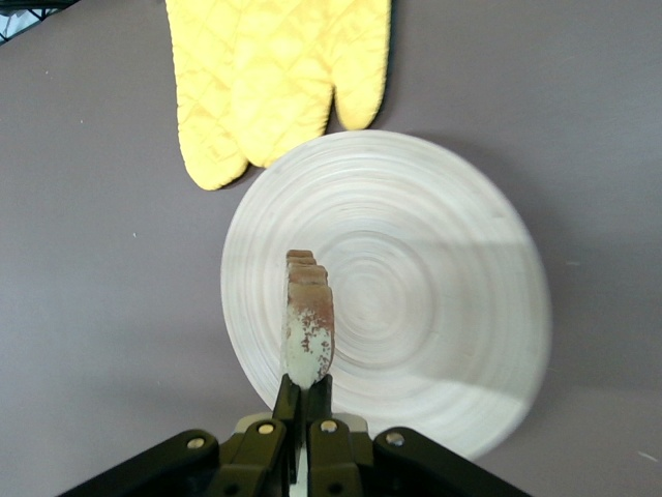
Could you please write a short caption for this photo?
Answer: A gripper holds a brown and whitish item above a round plate, near a yellow oven mitt.
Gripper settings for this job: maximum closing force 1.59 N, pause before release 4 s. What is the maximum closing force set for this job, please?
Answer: The maximum closing force is set to 1.59 N.
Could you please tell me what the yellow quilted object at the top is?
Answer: It appears to be an oven mitt.
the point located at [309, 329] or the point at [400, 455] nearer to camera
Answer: point at [400, 455]
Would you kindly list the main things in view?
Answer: In view are a yellow oven mitt, a round whitish plate, a black gripper, a brown and pale item in its jaws, and a grey surface.
